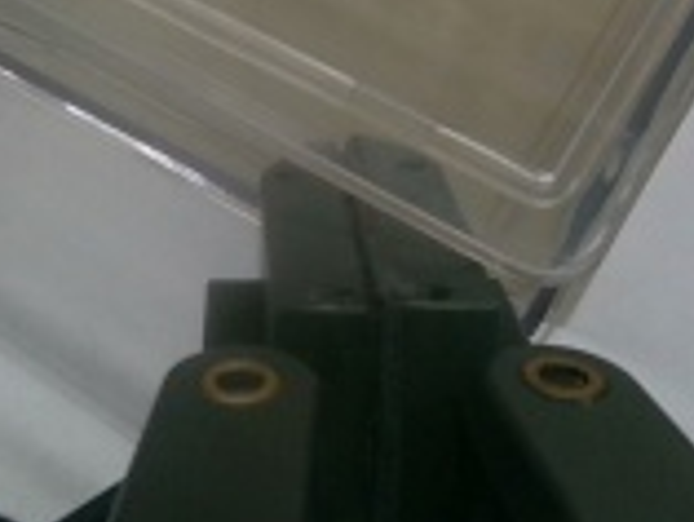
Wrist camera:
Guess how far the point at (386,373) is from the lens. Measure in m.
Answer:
about 0.09 m
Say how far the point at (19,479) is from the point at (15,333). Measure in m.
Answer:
about 0.03 m
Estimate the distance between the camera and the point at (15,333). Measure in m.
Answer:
about 0.20 m
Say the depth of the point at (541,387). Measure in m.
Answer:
about 0.08 m
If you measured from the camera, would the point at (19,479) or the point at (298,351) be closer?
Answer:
the point at (298,351)
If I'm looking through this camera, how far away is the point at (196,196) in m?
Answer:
about 0.21 m
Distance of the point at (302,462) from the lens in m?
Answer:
about 0.07 m
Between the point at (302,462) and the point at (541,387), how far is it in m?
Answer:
about 0.02 m
